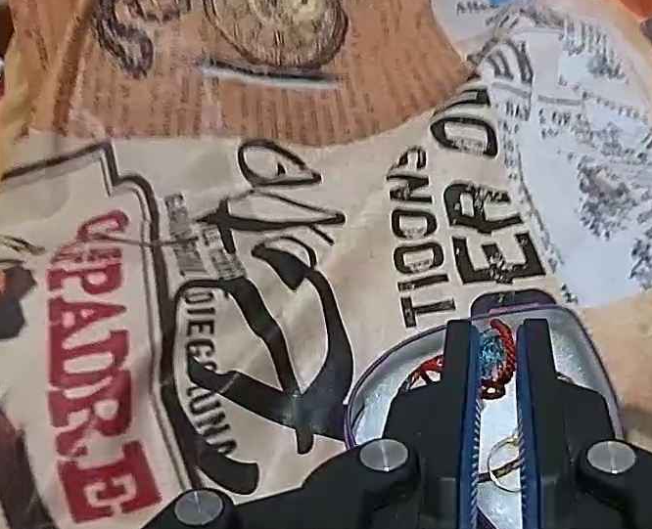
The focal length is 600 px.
Range to point (x=463, y=448)? A rough figure will do. Tell me briefly.
Point (x=463, y=448) has a depth from the camera of 0.09 metres.

Range to point (x=303, y=40)? A rough figure will do. Tell me briefly.
Point (x=303, y=40) has a depth from the camera of 0.46 metres.

Range to point (x=294, y=310)? A rough figure will do. Tell me briefly.
Point (x=294, y=310) has a depth from the camera of 0.25 metres.

Range to point (x=624, y=496)? A rough figure will do. Tell me briefly.
Point (x=624, y=496) has a depth from the camera of 0.07 metres.

Range to point (x=253, y=271)? A rough figure will do. Tell me briefly.
Point (x=253, y=271) has a depth from the camera of 0.27 metres.

Range to point (x=329, y=490)? A rough figure will do. Tell me briefly.
Point (x=329, y=490) has a depth from the camera of 0.08 metres.

What's the length of the vector from point (x=228, y=294) to point (x=329, y=490)? A rough figure will do. Tell me briefly.
The distance separating point (x=228, y=294) and point (x=329, y=490) is roughly 0.18 metres.

Report the depth value at point (x=228, y=294). A rough figure will do. Tell me briefly.
The estimated depth of point (x=228, y=294) from the camera is 0.25 metres.

